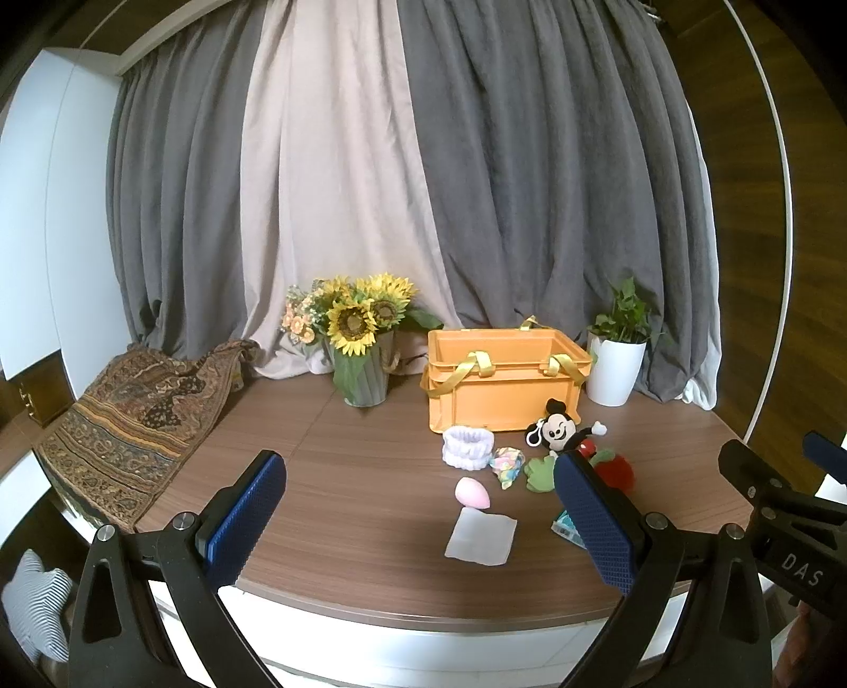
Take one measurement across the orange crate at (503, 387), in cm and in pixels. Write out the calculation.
Physical span: about 30.0 cm
Edge pixels: (419, 382), (584, 378)
Apparent span = sqrt((584 - 419)^2 + (382 - 378)^2) = 165 px
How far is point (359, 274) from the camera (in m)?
0.723
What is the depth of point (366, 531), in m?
0.376
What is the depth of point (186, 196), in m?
0.607
